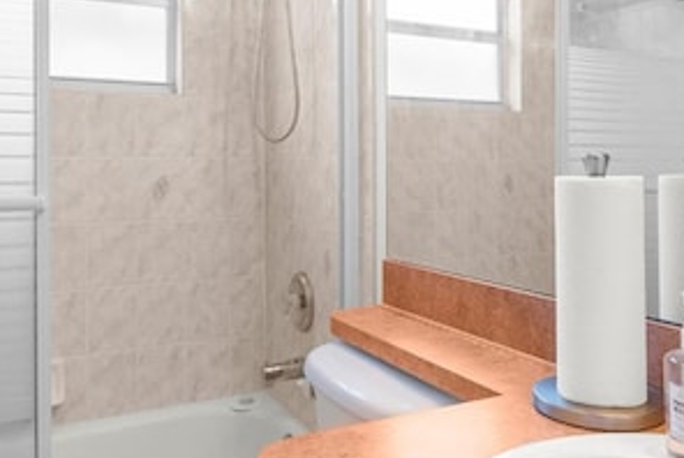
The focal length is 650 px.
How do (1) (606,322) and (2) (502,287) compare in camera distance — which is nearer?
(1) (606,322)

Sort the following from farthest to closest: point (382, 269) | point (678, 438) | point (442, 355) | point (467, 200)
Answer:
1. point (382, 269)
2. point (467, 200)
3. point (442, 355)
4. point (678, 438)

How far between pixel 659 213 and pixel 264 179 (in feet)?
6.03

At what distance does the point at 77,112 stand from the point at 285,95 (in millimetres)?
700

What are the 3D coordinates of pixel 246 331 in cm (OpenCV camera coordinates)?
(-36, 38, 255)

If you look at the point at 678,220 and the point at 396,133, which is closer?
the point at 678,220

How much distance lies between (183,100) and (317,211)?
0.73 meters

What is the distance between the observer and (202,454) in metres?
2.42

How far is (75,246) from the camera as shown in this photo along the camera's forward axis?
2.27 metres

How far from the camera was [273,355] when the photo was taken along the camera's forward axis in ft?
8.23

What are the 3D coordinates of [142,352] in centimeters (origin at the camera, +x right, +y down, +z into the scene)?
(-70, 43, 239)

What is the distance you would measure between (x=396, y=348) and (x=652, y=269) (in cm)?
50

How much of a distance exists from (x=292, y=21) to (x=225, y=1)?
0.38m

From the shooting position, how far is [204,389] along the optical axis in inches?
98.7

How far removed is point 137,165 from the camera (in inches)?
92.2

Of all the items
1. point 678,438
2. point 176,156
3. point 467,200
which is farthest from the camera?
point 176,156

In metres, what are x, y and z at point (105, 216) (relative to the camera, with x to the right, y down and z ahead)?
(-0.81, -0.05, 2.31)

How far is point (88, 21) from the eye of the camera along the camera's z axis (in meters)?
2.34

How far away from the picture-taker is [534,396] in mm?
882

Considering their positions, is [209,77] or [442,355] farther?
[209,77]

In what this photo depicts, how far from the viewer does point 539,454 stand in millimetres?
703

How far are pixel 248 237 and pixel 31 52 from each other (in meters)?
1.23

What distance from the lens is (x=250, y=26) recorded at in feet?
8.01
